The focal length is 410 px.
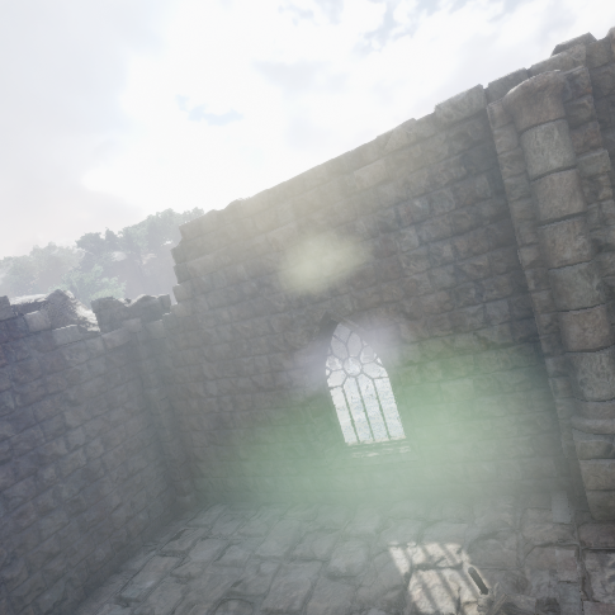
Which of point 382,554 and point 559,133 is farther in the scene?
point 382,554

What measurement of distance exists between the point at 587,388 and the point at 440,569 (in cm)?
361

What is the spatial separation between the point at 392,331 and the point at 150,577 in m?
7.00

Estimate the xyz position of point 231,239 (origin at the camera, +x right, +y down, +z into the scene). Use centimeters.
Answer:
(-158, -145, 868)

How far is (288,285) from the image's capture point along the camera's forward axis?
8.30 meters

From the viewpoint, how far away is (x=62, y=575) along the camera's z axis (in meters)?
8.24

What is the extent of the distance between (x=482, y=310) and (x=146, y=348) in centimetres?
797

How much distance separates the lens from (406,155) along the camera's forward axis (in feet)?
22.1

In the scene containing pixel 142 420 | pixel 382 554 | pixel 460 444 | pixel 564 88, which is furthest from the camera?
pixel 142 420

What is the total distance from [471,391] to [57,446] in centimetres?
824

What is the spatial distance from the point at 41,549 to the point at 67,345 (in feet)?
12.9

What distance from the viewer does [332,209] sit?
7528 millimetres

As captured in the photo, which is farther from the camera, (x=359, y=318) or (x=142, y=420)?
(x=142, y=420)

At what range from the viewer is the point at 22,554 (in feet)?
25.5

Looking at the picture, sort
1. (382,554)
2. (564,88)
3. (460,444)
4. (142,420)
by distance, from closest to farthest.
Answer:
1. (564,88)
2. (382,554)
3. (460,444)
4. (142,420)

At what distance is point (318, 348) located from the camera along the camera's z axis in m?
8.43

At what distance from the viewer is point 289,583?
716 cm

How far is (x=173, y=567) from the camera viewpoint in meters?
8.60

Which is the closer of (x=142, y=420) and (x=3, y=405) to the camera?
(x=3, y=405)

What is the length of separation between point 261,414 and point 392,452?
3.05 m

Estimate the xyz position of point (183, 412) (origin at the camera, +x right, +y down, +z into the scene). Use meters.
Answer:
(-3.11, 2.66, 10.52)

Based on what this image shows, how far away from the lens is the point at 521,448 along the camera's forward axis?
7.03 m

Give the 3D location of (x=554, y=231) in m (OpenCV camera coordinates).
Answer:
(3.56, -1.09, 5.60)
